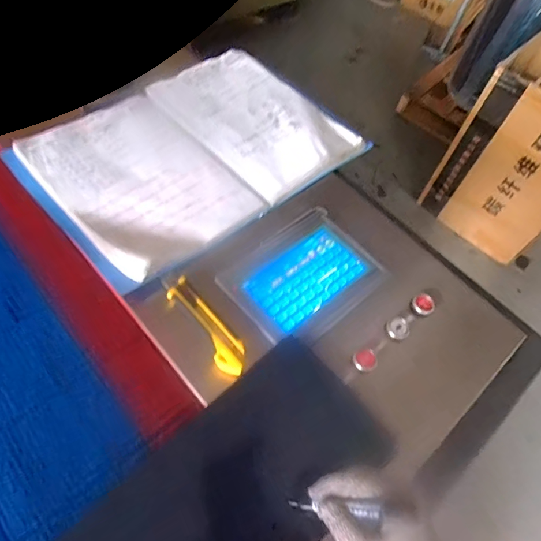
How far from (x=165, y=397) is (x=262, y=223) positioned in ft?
0.878

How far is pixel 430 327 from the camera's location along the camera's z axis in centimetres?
51.7

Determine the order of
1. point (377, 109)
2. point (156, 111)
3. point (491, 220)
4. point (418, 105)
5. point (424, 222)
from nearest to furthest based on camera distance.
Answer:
point (156, 111) → point (491, 220) → point (424, 222) → point (418, 105) → point (377, 109)

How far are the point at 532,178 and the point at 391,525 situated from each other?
1346mm

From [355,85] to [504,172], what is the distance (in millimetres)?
1496

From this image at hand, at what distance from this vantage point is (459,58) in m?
1.870

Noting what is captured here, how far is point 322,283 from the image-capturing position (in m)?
0.535

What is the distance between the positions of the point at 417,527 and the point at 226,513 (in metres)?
0.176

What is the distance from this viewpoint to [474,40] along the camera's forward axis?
1.808m

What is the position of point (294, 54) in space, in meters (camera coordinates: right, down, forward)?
(0.149, -1.355, 2.590)

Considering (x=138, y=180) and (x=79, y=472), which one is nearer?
(x=79, y=472)

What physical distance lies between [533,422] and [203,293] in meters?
1.508

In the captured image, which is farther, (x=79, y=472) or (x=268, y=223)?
(x=268, y=223)

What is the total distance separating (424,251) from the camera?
23.41 inches

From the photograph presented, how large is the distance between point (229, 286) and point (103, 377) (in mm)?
179

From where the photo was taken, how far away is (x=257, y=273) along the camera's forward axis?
530mm

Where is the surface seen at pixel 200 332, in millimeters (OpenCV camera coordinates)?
(-82, 73, 471)

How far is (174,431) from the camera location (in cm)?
41.8

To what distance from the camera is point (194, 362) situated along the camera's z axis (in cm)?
45.7

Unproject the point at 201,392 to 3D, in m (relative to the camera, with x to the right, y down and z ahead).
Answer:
(-0.076, 0.135, 0.441)

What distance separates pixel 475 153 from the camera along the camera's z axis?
4.706 feet

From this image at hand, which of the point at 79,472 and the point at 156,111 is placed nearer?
the point at 79,472

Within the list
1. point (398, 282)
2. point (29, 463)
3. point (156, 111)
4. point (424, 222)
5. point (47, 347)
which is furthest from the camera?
point (424, 222)
